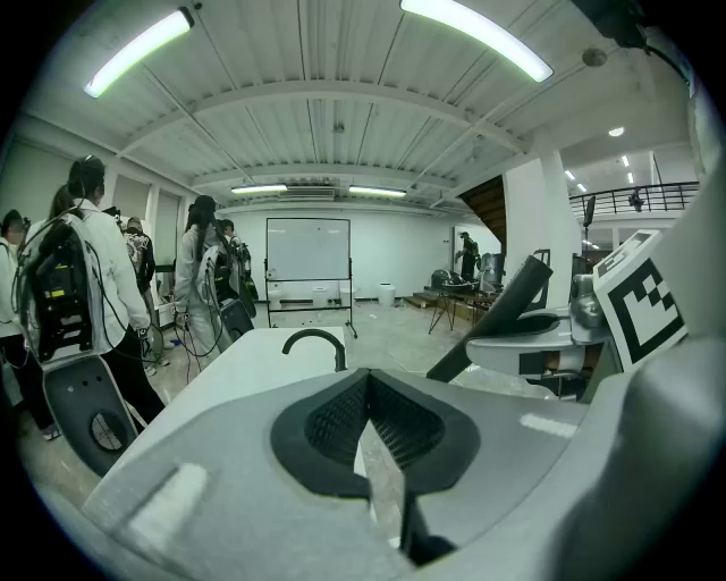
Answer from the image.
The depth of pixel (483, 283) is 1.66 meters.
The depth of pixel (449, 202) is 3.99 meters.
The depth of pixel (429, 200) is 4.01 meters.
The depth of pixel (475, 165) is 2.25 meters.
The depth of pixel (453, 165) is 2.50 meters.
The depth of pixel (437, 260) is 4.65 meters.
